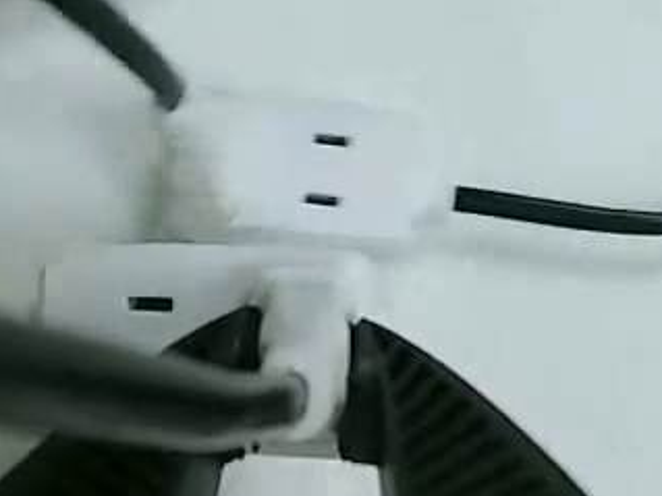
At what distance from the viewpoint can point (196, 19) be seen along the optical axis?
20.8cm

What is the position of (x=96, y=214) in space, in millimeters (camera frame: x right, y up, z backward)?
(-50, 7, -200)

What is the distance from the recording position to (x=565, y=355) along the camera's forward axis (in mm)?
194

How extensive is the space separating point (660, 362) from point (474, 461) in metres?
0.10

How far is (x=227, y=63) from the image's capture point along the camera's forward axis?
8.12 inches

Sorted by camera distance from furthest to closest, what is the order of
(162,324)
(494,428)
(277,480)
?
1. (277,480)
2. (162,324)
3. (494,428)

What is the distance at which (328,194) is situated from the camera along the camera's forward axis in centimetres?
17.9

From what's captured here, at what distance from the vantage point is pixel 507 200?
19.2cm

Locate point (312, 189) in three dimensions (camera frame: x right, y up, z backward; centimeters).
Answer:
(-0.4, 1.1, -17.8)

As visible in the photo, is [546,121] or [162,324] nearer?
[162,324]

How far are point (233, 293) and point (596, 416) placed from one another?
0.269ft

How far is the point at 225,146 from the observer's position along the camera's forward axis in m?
0.18

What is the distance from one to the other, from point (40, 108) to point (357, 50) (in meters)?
0.07

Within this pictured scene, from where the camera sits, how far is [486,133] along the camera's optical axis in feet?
0.67

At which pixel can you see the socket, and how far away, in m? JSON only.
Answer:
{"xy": [318, 169], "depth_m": 0.180}

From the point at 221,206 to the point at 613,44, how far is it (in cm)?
9.6

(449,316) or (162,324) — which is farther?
(449,316)

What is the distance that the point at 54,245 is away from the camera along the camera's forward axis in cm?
19.9
